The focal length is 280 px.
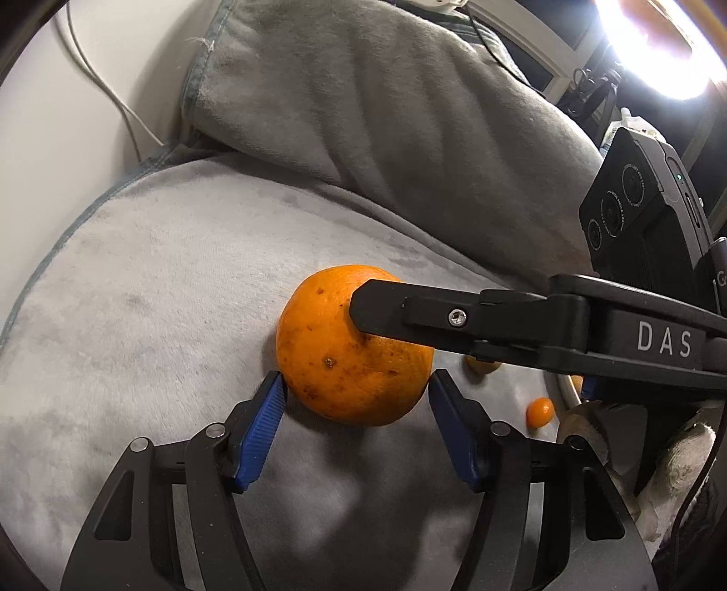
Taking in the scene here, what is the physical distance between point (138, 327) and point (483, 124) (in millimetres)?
276

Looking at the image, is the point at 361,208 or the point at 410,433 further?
the point at 361,208

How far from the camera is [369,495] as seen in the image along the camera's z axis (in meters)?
0.113

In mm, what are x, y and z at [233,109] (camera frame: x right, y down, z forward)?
(-98, -151, 164)

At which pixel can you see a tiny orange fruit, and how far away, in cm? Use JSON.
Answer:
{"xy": [540, 411], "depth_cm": 18.1}

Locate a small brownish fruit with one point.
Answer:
[481,364]

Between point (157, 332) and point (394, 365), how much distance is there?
0.384 ft

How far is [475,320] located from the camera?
0.220 feet

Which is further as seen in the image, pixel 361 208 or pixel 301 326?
pixel 361 208

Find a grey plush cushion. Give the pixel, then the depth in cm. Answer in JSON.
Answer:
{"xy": [159, 281], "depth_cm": 13.1}

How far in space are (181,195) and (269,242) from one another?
0.282 feet

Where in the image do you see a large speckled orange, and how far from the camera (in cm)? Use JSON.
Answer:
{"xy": [345, 354], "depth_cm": 9.8}

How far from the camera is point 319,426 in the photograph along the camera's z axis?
0.418 feet

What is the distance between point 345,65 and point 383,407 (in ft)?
0.784

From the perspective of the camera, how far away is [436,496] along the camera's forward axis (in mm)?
124

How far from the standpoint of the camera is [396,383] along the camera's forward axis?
100 mm

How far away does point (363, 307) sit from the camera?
0.310 ft

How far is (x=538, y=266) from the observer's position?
27.3 cm

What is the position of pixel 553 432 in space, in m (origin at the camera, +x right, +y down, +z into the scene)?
(0.181, 0.120, 0.191)

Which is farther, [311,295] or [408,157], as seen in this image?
[408,157]

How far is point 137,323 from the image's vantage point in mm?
112
